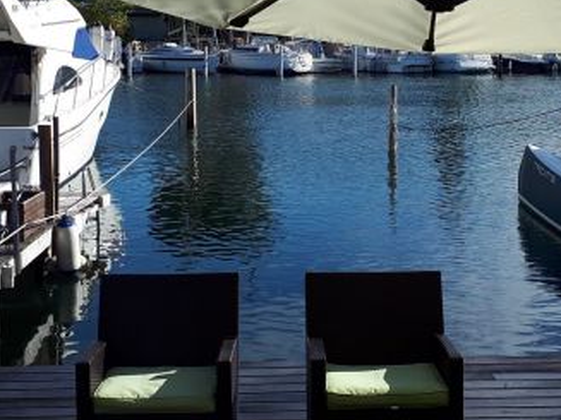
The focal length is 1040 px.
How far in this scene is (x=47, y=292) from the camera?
520 inches

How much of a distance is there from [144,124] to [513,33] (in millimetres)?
26496

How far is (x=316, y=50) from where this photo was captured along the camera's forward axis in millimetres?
53513

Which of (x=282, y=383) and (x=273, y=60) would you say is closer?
(x=282, y=383)

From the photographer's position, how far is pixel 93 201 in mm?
15417

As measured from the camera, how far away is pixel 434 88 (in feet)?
140

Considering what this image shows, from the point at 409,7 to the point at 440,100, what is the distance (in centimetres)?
3336

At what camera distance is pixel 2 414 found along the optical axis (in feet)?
17.2

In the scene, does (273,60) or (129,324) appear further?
(273,60)

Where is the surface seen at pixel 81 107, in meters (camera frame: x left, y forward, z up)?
(3.47, 18.18, 1.81)

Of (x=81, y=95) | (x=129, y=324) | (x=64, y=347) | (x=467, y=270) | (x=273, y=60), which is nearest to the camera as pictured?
(x=129, y=324)

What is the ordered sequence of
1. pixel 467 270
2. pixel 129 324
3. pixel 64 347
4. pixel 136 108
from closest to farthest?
1. pixel 129 324
2. pixel 64 347
3. pixel 467 270
4. pixel 136 108

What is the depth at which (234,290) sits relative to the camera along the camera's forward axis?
4.53 m

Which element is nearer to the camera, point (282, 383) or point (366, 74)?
point (282, 383)

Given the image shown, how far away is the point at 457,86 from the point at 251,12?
39.4 meters

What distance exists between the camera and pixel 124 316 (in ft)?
14.9

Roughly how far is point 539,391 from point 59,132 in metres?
10.7

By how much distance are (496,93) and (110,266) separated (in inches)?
1134

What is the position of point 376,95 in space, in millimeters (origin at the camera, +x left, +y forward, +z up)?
(-3684, 39319, 4408)

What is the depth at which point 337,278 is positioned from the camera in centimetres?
452

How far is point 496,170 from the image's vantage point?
74.3ft

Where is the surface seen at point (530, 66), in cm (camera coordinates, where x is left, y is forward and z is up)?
(-1228, 4983, 705)

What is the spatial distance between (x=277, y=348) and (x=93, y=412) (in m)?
7.54
